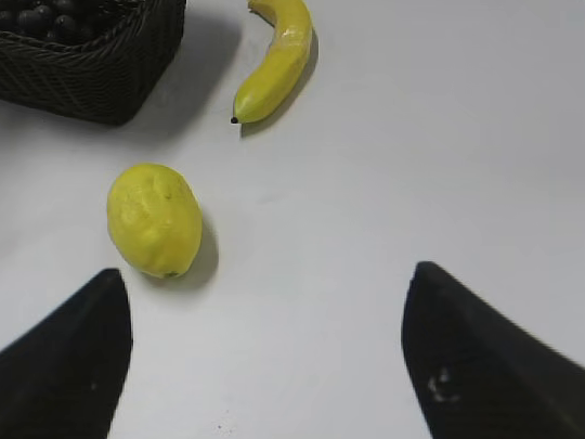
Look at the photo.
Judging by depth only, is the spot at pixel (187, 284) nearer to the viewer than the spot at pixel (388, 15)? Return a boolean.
true
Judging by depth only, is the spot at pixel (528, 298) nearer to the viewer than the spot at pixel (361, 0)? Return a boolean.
true
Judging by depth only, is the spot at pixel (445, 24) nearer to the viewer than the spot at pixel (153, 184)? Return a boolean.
false
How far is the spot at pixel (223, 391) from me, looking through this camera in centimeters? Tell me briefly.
About 34.8 centimeters from the camera.
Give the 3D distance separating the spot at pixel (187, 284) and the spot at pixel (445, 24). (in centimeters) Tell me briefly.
About 37.9 centimeters, straight-line.
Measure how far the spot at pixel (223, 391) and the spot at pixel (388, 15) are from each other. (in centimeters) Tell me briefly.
Somewhere around 42.1 centimeters.
